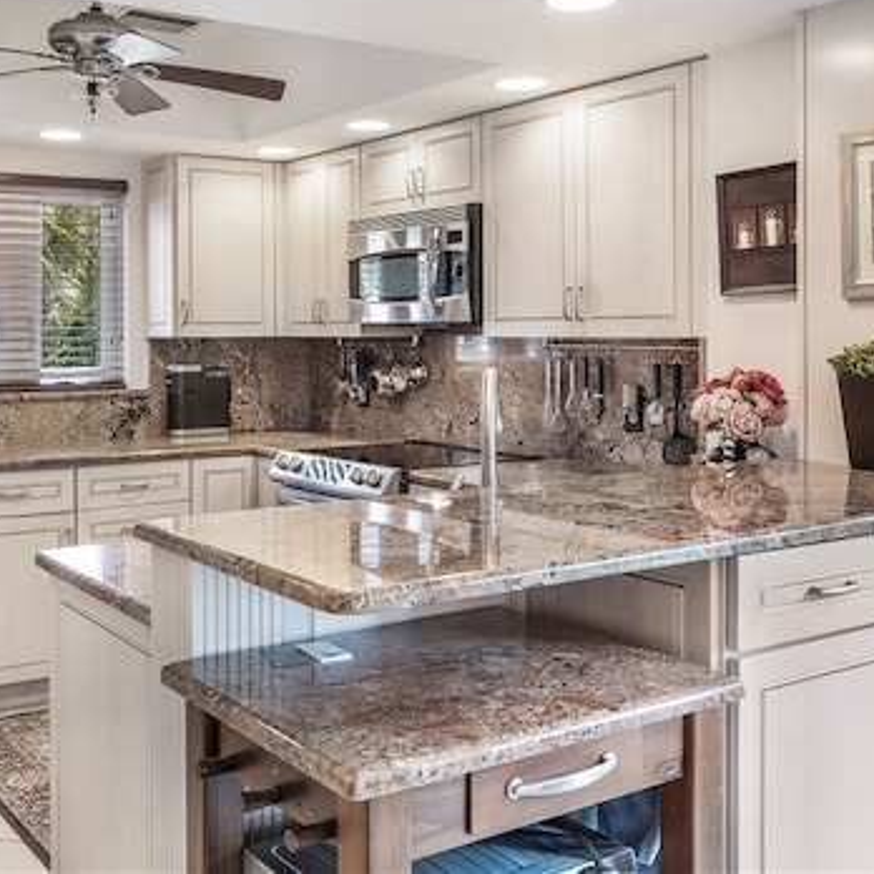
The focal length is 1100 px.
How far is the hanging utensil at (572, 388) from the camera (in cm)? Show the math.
Edge pixels: (574, 358), (572, 419)
Physical size ≈ 21.4 cm
Apparent size = √((574 − 572)² + (419 − 358)²) = 61 px
Distance = focal length × physical size / apparent size = 1100 × 21.4 / 61 = 385.9 cm
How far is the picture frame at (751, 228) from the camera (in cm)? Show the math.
Edge pixels: (756, 167), (760, 292)
Physical size ≈ 33.4 cm
Apparent size = √((760 − 756)² + (292 − 167)²) = 125 px
Distance = focal length × physical size / apparent size = 1100 × 33.4 / 125 = 293.9 cm
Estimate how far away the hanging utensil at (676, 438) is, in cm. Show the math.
Edge pixels: (680, 362), (668, 465)
Physical size ≈ 32.6 cm
Apparent size = √((680 − 668)² + (465 − 362)²) = 104 px
Distance = focal length × physical size / apparent size = 1100 × 32.6 / 104 = 344.8 cm
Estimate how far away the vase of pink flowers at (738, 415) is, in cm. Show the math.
Edge pixels: (689, 413), (789, 413)
Physical size ≈ 24.9 cm
Apparent size = 789 − 689 = 100 px
Distance = focal length × physical size / apparent size = 1100 × 24.9 / 100 = 273.9 cm
